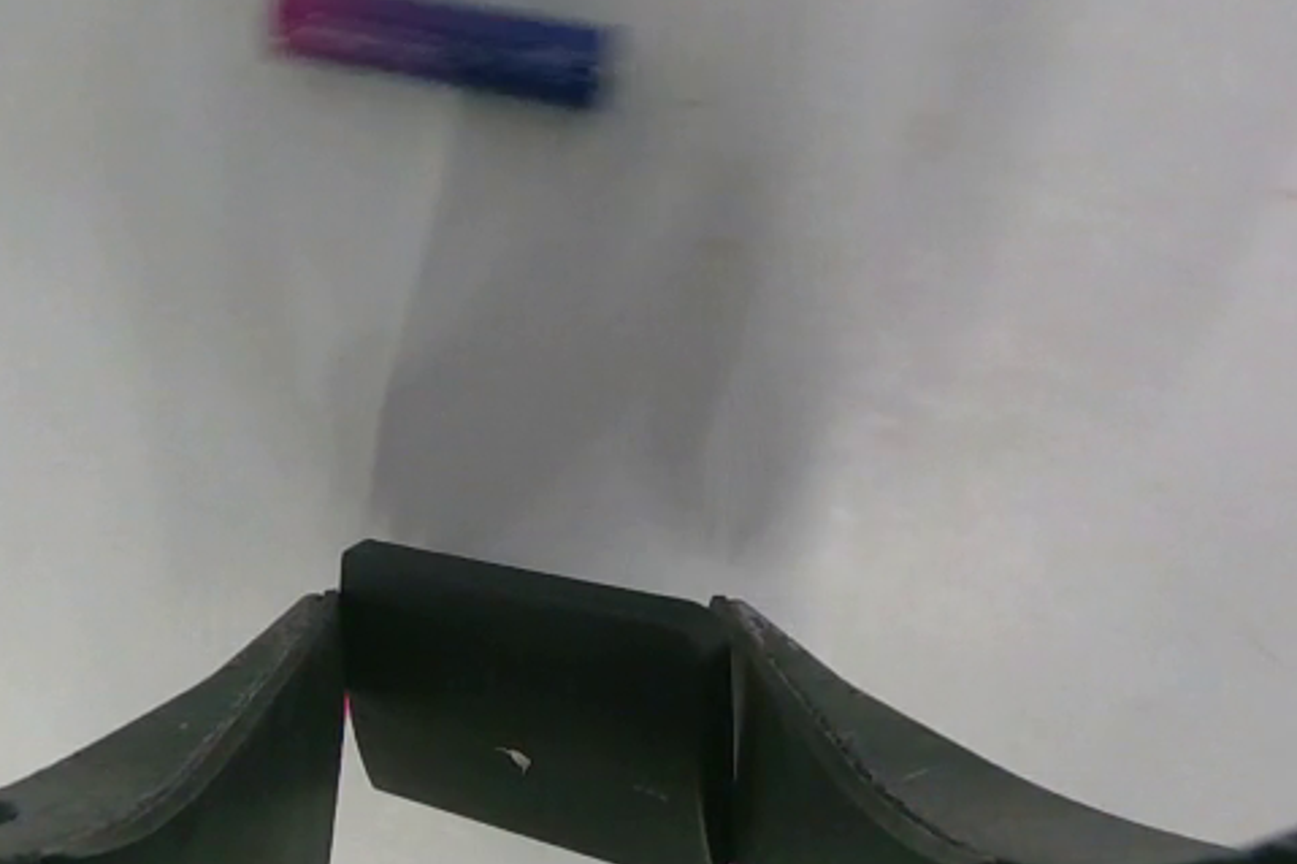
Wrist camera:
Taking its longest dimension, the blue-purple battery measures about 0.043m.
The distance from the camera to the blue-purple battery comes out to 0.130m.
